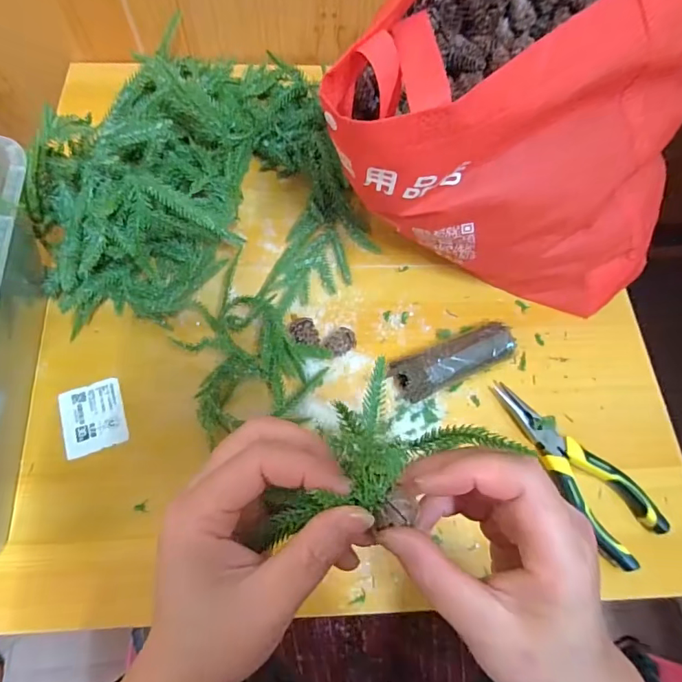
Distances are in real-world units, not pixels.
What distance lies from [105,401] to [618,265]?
46.7 cm

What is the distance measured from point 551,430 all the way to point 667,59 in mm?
288

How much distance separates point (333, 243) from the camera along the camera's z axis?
1.566ft

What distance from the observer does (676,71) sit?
352mm

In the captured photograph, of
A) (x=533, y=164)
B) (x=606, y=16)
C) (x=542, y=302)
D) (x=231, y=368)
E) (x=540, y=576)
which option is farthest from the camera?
(x=542, y=302)

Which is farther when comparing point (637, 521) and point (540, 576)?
point (637, 521)

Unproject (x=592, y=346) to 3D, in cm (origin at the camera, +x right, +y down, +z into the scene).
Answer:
(23.6, 0.5, 44.5)

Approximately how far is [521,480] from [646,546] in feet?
0.962

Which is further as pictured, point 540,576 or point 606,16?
point 606,16

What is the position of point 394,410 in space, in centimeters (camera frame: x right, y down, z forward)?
(4.6, 6.0, 40.7)

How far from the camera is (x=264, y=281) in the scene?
45.6 centimetres

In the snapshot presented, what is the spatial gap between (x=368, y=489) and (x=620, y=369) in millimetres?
351

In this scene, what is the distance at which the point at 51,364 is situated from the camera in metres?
0.413

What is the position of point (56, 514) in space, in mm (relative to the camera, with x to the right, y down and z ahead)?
(-225, 137, 375)

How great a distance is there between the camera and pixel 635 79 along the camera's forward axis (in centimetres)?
33.9

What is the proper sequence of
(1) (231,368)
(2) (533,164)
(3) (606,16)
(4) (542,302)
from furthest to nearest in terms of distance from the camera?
(4) (542,302), (1) (231,368), (2) (533,164), (3) (606,16)

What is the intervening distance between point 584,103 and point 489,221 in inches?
3.86

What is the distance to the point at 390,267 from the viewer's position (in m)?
0.470

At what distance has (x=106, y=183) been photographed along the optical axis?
0.369 m

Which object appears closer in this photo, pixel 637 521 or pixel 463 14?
pixel 637 521

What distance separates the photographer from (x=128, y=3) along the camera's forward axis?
0.530 meters

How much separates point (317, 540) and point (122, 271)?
0.331 m

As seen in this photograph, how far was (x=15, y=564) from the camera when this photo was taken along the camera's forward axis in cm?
35.4
